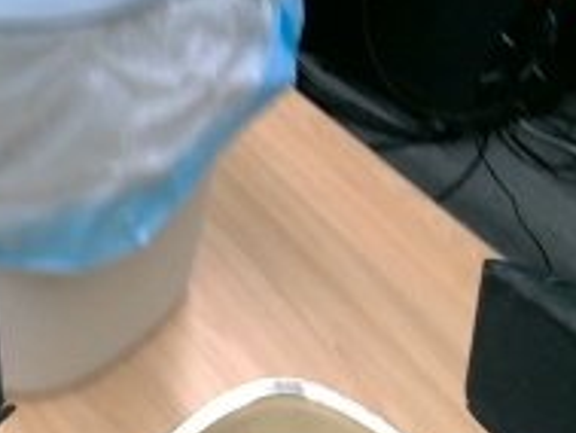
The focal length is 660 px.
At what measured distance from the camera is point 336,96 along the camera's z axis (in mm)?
1854

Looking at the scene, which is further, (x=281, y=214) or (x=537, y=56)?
(x=537, y=56)

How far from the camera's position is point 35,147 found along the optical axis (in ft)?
0.780

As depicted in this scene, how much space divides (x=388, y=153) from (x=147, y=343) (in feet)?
4.939

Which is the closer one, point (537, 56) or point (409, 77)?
point (409, 77)

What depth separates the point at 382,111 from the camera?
6.209 feet

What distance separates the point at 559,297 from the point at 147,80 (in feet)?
0.624

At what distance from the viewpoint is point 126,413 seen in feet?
1.239

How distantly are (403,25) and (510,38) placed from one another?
1.050ft

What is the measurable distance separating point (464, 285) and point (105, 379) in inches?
11.17

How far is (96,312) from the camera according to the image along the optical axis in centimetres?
33.9

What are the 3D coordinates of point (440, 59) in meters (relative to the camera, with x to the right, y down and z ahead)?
(0.374, -0.394, 1.780)

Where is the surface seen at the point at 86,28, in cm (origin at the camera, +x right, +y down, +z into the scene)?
(-6.9, -6.5, 22.3)

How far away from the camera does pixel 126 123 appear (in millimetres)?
244

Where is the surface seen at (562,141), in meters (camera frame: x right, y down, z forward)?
(0.759, -0.207, 2.028)

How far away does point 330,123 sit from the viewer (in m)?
0.663

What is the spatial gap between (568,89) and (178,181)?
213.9 centimetres

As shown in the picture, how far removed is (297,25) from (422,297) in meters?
0.263

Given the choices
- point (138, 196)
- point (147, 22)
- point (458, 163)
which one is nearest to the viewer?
point (147, 22)

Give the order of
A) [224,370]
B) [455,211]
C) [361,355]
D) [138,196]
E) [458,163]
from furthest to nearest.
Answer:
[458,163] → [455,211] → [361,355] → [224,370] → [138,196]

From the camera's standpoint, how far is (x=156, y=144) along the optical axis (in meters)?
0.253

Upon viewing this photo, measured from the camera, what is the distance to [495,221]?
1.738 m

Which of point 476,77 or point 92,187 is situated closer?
point 92,187
